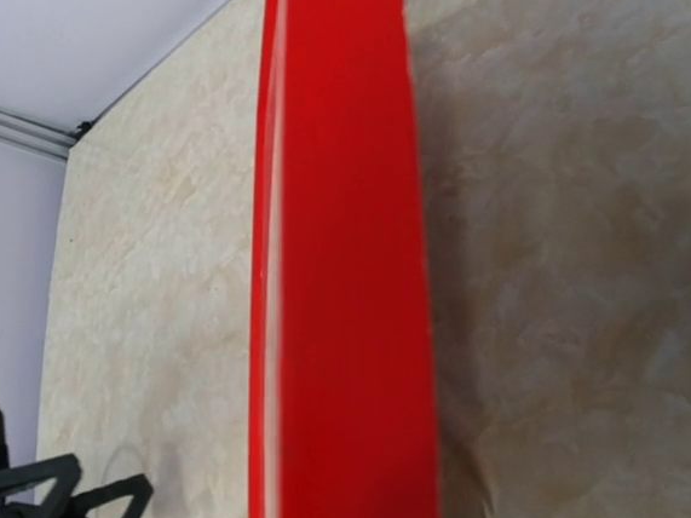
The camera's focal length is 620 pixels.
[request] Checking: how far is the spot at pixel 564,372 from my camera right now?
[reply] 27.0cm
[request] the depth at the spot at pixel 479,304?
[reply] 31.1cm
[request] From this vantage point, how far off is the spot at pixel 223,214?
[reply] 49.7cm
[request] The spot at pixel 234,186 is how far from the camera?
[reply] 49.5cm
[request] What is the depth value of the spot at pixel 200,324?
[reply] 48.6cm
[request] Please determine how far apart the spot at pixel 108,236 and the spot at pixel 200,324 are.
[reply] 24.0cm
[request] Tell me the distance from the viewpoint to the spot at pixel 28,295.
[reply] 78.0cm
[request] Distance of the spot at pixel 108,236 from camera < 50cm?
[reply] no
